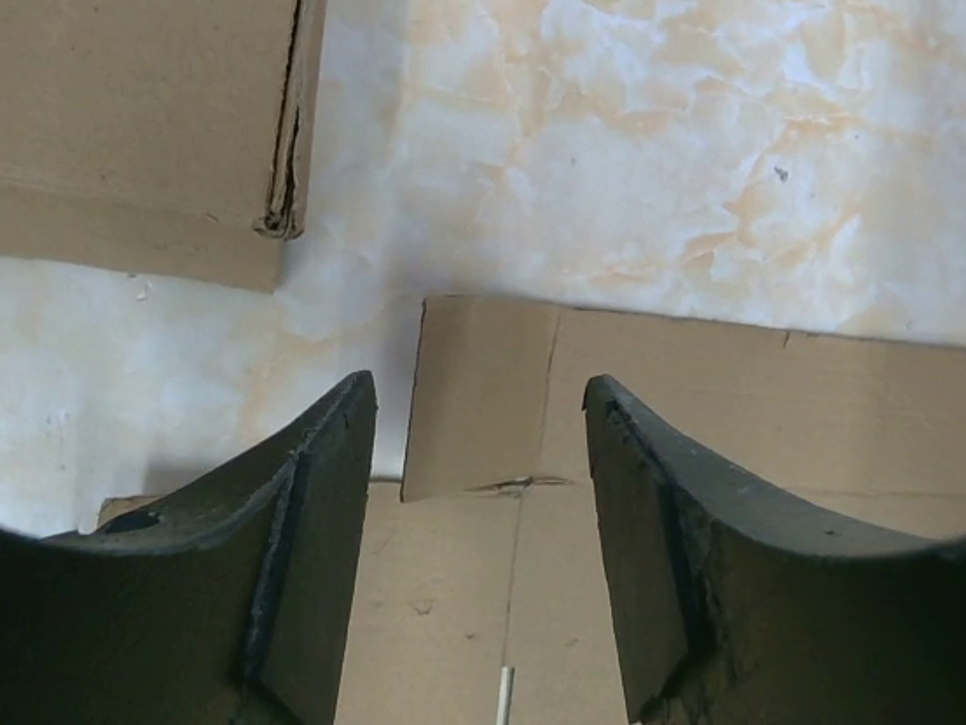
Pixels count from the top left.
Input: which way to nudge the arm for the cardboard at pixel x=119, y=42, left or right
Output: Hmm, left.
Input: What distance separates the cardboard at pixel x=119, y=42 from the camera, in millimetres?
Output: That's 131 millimetres.
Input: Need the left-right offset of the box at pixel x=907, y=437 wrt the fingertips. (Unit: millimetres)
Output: Approximately 168 millimetres right.
